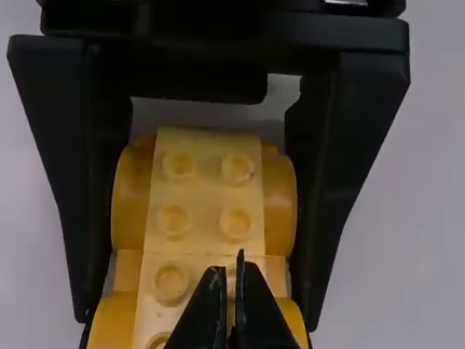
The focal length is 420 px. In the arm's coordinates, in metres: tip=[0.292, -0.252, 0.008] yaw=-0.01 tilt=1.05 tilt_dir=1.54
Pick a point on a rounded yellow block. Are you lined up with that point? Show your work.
Rounded yellow block: at (110, 343)
Spot straight below the gripper: (222, 327)
Error right in the image ≈ -0.028 m
Error up in the image ≈ -0.009 m
Image right, in the arm's axes = (cos(yaw), sin(yaw)) = (cos(-0.01), sin(-0.01)) = (1.000, -0.010)
Image up, in the arm's axes = (-sin(yaw), cos(yaw)) = (0.010, 1.000)
Move = error right × image right + error up × image up = -0.028 × (1.000, -0.010) + (-0.009) × (0.010, 1.000) = (-0.028, -0.009) m
New position = tip + move = (0.292, -0.252) + (-0.028, -0.009) = (0.264, -0.261) m
Distance to move = √((-0.028)² + (-0.009)²) = 0.029 m
Lined up (within 0.02 m)? 0.029 ≥ 0.02, so no
